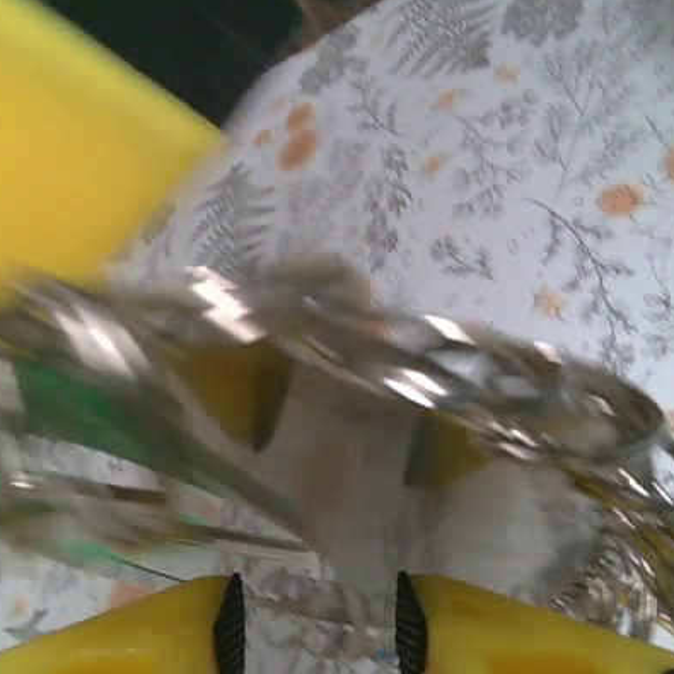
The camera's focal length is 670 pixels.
Per the end effector's camera, does it need to go up or down to point at the green-headed key at (72, 405)?
Up
Report the depth value at the green-headed key at (72, 405).
7.0cm
Figure out whether the green-headed key at (72, 405) lies left or right of the hand.
Left
